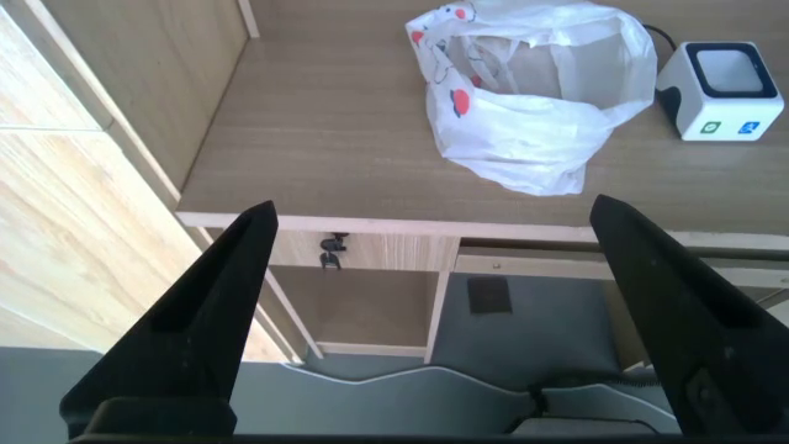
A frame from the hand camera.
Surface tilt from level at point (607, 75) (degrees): 34
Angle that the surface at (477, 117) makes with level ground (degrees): 80
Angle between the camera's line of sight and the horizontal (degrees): 56
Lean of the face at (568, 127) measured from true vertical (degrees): 16
